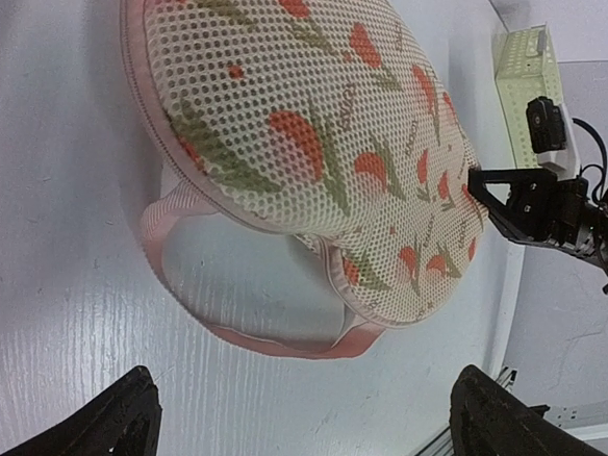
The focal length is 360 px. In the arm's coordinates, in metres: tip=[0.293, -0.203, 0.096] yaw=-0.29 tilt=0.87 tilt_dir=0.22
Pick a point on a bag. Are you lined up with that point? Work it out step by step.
Bag: at (298, 110)
Spot straight below the gripper: (170, 311)
Error right in the picture ≈ 0.026 m
Error up in the picture ≈ 0.086 m
Picture right, in the arm's axes = (cos(yaw), sin(yaw)) = (cos(-0.29), sin(-0.29)) = (0.958, -0.286)
Picture up, in the arm's axes = (-sin(yaw), cos(yaw)) = (0.286, 0.958)
Move = error right × picture right + error up × picture up = 0.026 × (0.958, -0.286) + 0.086 × (0.286, 0.958) = (0.050, 0.075) m
Target = tip + move = (0.293, -0.203) + (0.050, 0.075) = (0.343, -0.128) m
Length of the move = √(0.050² + 0.075²) = 0.090 m
Lined up (within 0.02 m)? 0.090 ≥ 0.02, so no
